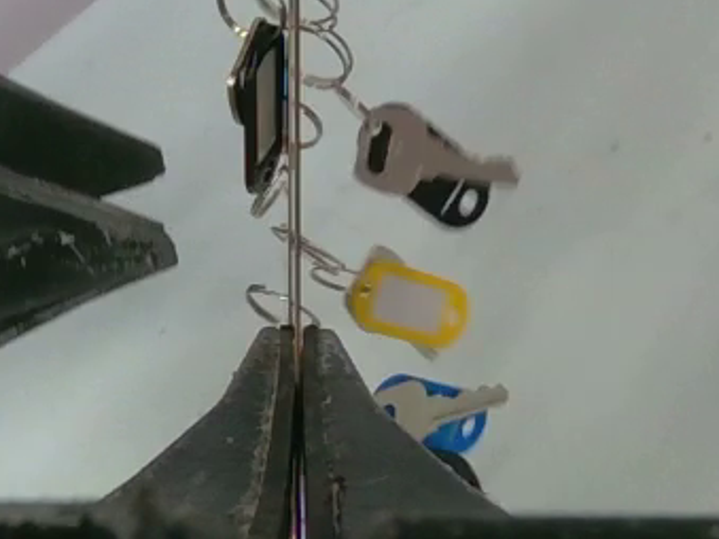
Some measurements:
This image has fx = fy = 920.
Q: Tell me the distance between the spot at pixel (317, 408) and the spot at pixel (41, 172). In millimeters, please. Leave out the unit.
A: 248
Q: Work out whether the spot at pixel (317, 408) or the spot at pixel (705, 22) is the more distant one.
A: spot at pixel (705, 22)
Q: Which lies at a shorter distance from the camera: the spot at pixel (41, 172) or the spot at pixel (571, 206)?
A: spot at pixel (41, 172)
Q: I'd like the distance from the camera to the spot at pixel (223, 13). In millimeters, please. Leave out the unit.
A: 663
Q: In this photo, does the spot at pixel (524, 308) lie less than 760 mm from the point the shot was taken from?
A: yep
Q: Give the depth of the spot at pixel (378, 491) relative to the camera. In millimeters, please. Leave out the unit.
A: 82
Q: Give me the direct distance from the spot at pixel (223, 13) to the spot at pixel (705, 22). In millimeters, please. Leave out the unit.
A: 329
